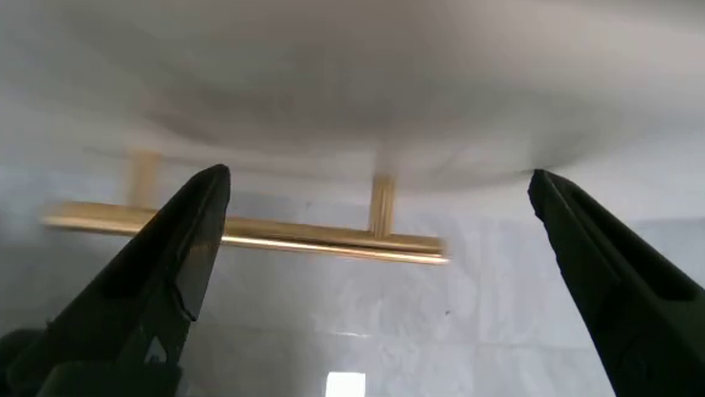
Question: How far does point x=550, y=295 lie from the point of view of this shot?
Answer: 56.3 cm

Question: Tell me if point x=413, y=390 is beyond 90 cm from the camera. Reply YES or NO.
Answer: NO

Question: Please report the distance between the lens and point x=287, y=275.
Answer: 53.4 cm

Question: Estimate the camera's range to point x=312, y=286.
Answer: 53.5 cm

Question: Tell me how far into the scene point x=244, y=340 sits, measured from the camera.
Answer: 54.2 cm

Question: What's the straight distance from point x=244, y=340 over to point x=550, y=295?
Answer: 43.1 cm

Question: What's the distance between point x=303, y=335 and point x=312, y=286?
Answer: 6.7 cm

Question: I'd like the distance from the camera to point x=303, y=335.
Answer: 53.9 cm

